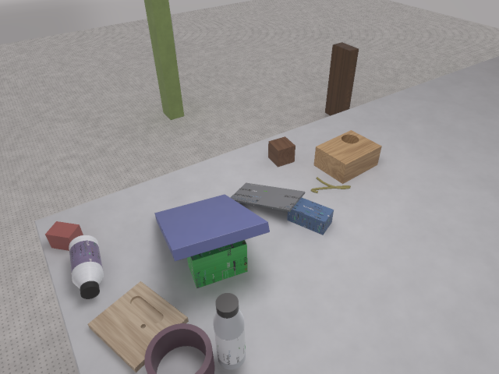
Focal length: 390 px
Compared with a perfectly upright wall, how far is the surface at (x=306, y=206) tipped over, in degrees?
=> 90
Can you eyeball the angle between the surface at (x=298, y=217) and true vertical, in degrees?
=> 0
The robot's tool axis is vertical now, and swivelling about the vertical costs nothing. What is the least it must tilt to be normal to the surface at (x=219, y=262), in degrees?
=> 90
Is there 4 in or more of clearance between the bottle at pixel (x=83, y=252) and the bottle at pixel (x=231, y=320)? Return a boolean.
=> True
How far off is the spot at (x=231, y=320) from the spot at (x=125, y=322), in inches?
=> 8
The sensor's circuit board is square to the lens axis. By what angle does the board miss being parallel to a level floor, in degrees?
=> 52
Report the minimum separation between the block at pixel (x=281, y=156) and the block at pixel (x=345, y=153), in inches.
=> 2
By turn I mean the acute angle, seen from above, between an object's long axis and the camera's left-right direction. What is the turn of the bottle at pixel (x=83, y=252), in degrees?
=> 66
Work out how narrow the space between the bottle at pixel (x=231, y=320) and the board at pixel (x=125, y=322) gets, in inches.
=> 3
